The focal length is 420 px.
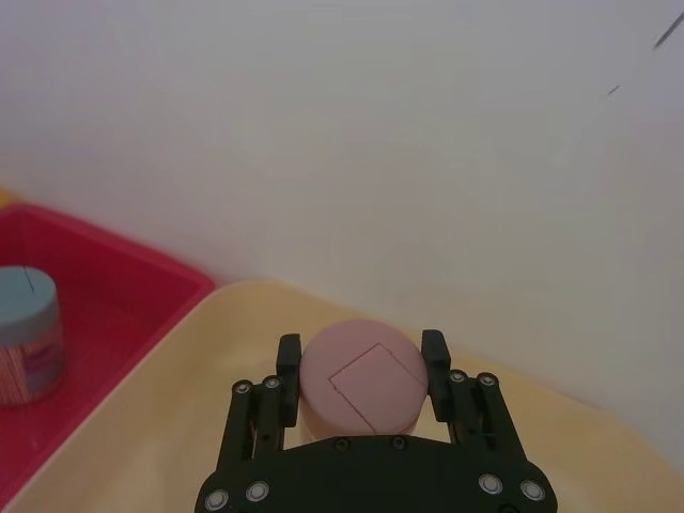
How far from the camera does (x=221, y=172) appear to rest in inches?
12.28

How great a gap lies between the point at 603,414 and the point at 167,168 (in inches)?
15.09

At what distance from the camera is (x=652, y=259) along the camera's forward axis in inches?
9.88

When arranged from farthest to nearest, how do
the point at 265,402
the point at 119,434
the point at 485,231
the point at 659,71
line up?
the point at 485,231 > the point at 119,434 > the point at 659,71 > the point at 265,402

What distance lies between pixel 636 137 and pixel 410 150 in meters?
0.12

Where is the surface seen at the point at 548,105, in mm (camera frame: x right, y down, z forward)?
(110, -81, 224)

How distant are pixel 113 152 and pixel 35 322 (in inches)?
5.86

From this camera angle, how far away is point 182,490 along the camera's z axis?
0.25 metres

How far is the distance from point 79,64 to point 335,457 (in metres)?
0.33

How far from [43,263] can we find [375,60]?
0.30 meters

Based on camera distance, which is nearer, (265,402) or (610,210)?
(265,402)

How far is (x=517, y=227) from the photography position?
267 mm

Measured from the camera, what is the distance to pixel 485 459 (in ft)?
0.35

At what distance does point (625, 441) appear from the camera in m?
0.32

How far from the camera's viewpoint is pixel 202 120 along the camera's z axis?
29.3cm

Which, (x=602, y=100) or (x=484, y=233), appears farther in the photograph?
(x=484, y=233)

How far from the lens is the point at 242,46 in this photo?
258 millimetres

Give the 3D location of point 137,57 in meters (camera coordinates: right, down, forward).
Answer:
(-0.141, -0.136, 0.284)

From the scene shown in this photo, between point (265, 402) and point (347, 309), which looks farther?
point (347, 309)

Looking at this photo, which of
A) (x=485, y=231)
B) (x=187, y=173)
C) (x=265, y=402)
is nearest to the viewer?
(x=265, y=402)

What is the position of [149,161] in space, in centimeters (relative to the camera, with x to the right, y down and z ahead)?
(-15.2, -7.4, 32.5)

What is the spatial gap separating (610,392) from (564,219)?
5.95 inches

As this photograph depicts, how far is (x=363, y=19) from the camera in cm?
22.9
